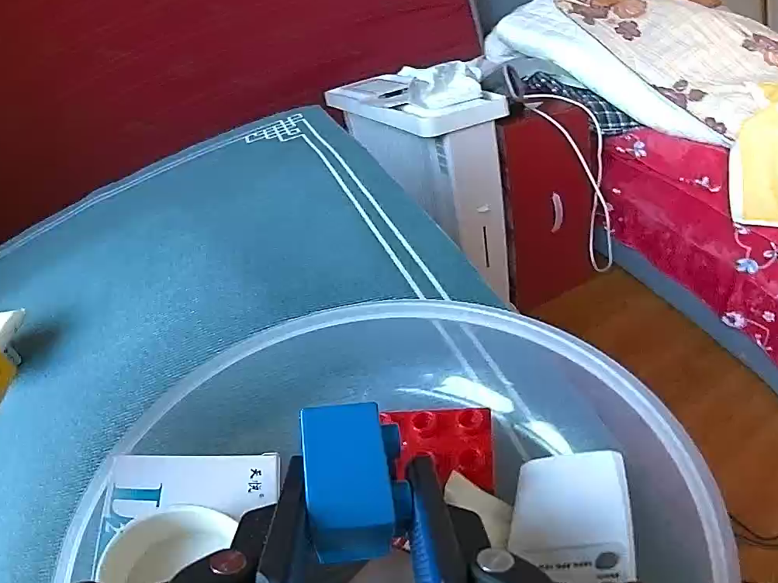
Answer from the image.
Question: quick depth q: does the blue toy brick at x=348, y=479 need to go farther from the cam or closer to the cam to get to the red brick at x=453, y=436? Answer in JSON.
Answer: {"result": "farther"}

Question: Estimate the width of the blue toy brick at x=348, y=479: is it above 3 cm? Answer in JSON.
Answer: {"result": false}

